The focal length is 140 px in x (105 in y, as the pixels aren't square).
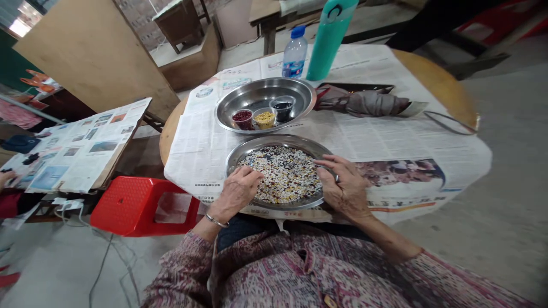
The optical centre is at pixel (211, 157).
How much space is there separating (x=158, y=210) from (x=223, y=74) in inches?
48.52

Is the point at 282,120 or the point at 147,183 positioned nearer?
the point at 282,120

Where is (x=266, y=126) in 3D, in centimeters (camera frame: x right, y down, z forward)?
(16.2, -12.0, 40.2)

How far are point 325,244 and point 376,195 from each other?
0.563 feet

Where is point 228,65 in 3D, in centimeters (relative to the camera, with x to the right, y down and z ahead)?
(24.2, -175.0, 196.3)

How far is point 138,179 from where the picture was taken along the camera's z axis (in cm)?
65.8

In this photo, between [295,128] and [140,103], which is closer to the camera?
[295,128]

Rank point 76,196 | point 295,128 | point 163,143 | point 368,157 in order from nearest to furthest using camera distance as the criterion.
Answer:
point 368,157 < point 295,128 < point 163,143 < point 76,196

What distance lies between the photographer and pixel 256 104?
489mm

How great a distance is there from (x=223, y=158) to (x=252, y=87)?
29.7 cm

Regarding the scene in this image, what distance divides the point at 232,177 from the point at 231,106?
343 millimetres

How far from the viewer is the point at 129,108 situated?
1.05 meters

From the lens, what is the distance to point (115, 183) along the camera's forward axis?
0.70 meters

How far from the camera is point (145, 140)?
1596 millimetres

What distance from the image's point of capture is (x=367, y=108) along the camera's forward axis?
1.073ft

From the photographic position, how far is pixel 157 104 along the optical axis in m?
1.46

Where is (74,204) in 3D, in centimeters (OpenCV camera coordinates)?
(-87.3, 40.4, 87.3)

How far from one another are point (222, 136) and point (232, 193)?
0.28m

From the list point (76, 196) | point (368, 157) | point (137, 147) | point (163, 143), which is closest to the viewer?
point (368, 157)

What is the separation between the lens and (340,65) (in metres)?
0.44

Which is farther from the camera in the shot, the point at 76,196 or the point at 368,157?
the point at 76,196

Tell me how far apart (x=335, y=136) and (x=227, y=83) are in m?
0.53

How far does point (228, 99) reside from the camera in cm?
45.3
